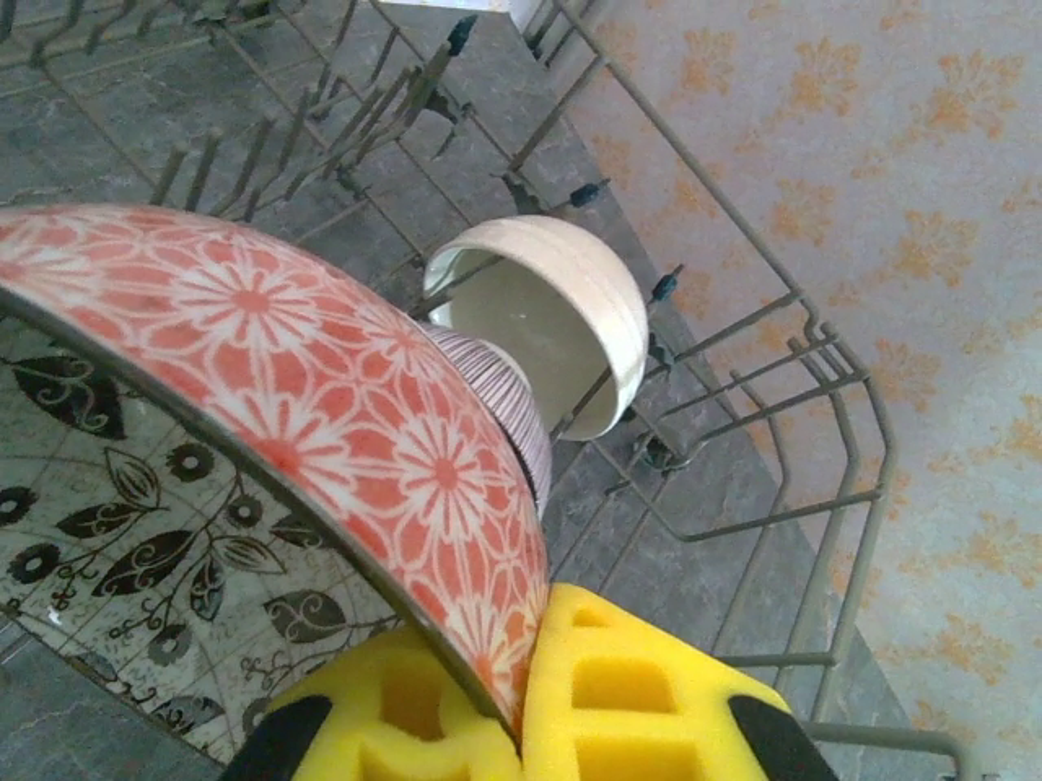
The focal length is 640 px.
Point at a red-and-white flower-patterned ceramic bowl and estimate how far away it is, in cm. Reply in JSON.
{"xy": [326, 375], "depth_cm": 6.3}
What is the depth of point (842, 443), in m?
0.51
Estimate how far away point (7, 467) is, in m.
0.12
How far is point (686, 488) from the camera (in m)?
0.44
